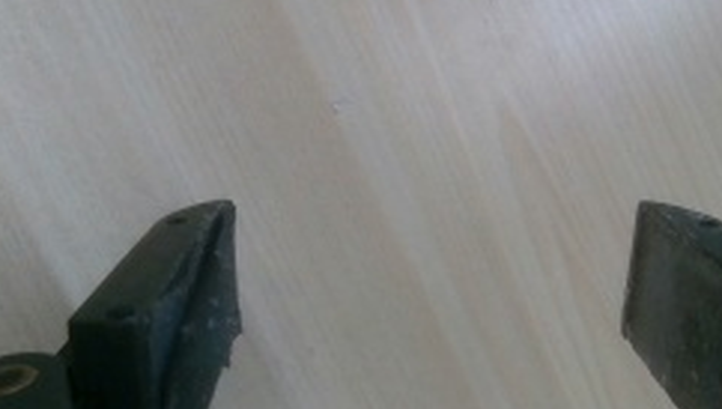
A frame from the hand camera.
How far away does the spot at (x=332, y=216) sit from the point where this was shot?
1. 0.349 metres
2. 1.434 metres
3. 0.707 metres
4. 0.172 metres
4
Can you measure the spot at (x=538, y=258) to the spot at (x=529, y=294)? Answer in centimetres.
1.3 centimetres
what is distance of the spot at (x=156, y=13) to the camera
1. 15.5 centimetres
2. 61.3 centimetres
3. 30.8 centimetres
1
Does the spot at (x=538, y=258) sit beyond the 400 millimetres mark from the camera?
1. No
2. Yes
1
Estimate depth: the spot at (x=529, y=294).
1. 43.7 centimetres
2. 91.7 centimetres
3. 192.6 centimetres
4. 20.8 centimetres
4
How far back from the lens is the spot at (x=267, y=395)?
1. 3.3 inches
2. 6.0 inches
2
